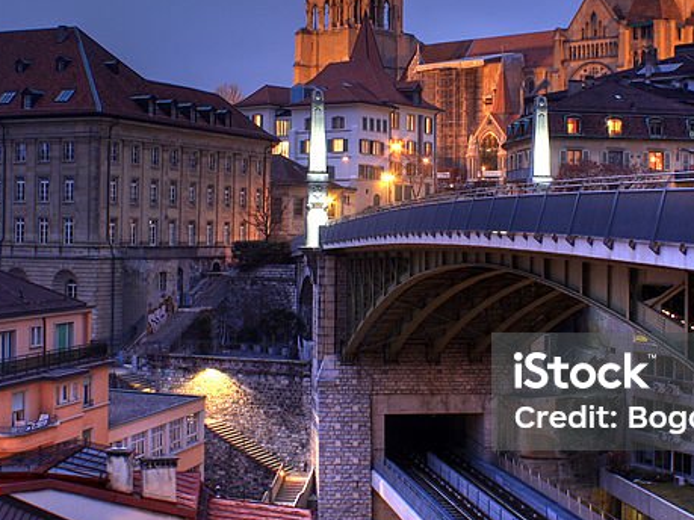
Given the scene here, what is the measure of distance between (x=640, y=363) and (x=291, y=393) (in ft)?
60.5

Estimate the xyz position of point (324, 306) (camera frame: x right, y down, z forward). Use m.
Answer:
(-1.04, 2.09, 51.04)

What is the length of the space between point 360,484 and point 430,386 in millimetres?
5327

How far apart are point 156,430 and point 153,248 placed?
34.0m

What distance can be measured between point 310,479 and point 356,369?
23.3 feet

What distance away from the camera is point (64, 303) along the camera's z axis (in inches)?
1732

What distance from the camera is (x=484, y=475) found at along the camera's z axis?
157 feet

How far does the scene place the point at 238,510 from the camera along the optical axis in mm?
27676

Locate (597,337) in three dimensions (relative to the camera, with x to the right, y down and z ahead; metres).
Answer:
(12.04, 3.72, 53.87)

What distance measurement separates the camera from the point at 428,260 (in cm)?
3717

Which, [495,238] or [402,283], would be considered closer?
[495,238]

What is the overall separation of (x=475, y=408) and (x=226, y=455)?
42.8 ft

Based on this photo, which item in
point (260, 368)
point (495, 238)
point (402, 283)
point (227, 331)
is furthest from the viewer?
point (227, 331)

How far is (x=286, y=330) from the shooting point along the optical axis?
7194 centimetres

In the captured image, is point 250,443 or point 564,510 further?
point 250,443

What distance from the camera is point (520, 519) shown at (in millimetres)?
36927

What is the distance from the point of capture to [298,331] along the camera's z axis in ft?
233

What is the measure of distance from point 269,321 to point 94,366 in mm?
30219

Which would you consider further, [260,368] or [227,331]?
[227,331]

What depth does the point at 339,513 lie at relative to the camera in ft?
159

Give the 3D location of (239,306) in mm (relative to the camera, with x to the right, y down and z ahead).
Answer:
(-7130, 3045, 74240)

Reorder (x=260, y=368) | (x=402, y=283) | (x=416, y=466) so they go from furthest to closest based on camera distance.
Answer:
(x=260, y=368), (x=416, y=466), (x=402, y=283)

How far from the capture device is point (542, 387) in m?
51.2
